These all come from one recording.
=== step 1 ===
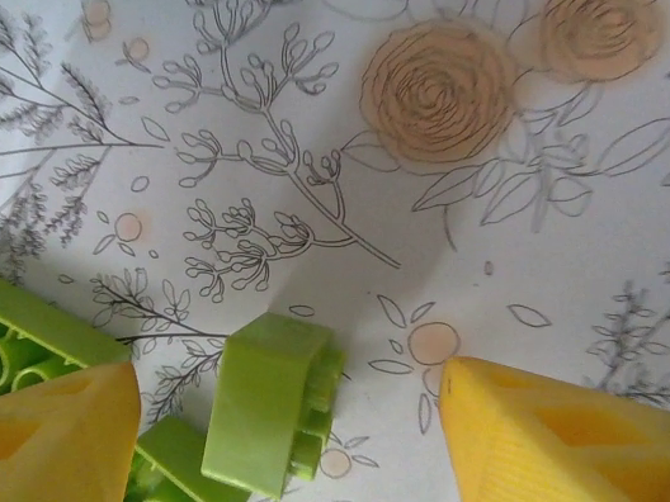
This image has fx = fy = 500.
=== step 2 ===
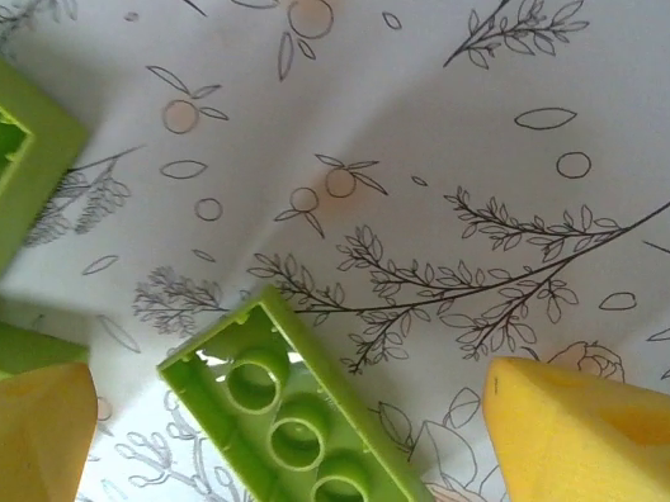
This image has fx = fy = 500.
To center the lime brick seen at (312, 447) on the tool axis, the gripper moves 1 cm right and 3 cm down.
